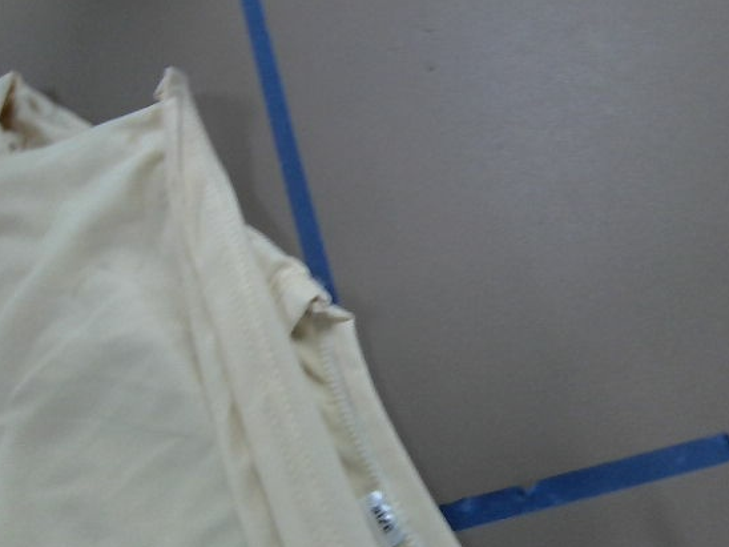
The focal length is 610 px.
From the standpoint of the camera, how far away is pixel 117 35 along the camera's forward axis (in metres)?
0.33

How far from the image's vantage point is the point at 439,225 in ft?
0.85

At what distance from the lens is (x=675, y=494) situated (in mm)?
213

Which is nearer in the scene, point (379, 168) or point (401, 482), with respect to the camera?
point (401, 482)

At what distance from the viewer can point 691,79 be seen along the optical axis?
258 mm

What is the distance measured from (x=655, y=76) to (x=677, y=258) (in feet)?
0.27

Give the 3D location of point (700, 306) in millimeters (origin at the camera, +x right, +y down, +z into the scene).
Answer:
(128, 13, 231)

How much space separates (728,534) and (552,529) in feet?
0.19

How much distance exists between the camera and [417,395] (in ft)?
0.79

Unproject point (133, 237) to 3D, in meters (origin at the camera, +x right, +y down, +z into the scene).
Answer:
(-0.104, -0.016, 0.279)

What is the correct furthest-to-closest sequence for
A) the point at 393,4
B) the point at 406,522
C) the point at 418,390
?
the point at 393,4 > the point at 418,390 > the point at 406,522

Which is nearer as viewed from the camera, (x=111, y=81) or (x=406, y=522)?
(x=406, y=522)

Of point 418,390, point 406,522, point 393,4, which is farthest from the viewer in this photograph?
point 393,4

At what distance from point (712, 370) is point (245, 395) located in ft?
0.58

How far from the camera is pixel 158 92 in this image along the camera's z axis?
12.01 inches

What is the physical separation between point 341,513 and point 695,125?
210mm

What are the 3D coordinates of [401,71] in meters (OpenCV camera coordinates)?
(0.017, -0.094, 0.286)

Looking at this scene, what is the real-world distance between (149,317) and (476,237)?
5.63 inches

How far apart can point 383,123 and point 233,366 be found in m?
0.13

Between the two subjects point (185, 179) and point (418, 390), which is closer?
point (418, 390)

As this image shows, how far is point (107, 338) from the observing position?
26.1 centimetres

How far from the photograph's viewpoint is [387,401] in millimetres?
244

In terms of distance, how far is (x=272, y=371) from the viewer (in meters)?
0.25
